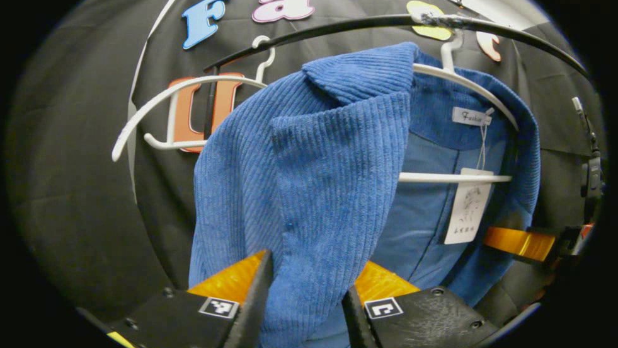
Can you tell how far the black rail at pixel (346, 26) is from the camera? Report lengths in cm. The depth is 15.1 centimeters.
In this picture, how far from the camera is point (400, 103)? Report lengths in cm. 8.1 centimeters, roughly.
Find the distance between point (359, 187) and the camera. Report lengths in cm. Depth: 8.7 centimeters.
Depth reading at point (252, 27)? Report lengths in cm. The camera is 47.6 centimeters from point (252, 27).
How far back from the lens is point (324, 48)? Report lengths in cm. That's 48.5 centimeters.
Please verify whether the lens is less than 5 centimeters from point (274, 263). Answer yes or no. No.
